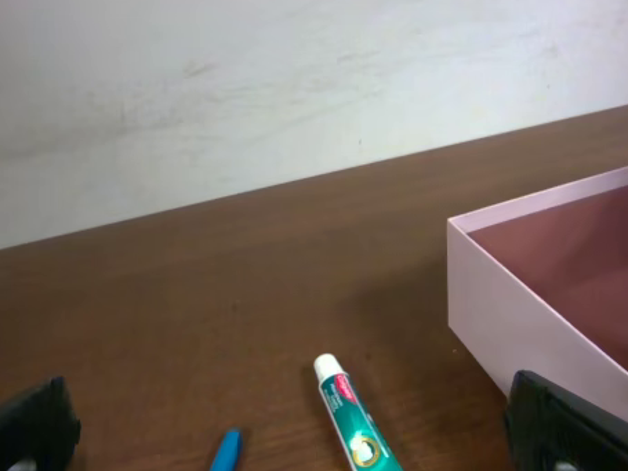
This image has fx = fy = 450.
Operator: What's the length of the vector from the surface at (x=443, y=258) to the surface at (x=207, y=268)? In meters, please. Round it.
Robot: 0.23 meters
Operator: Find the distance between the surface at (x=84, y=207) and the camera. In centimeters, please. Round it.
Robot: 58 centimeters
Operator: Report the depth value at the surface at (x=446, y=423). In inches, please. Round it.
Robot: 11 inches
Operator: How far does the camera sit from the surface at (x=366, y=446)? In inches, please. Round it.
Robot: 10 inches
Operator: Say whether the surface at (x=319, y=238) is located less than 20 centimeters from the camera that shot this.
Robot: no
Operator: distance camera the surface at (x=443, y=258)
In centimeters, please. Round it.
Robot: 41 centimeters
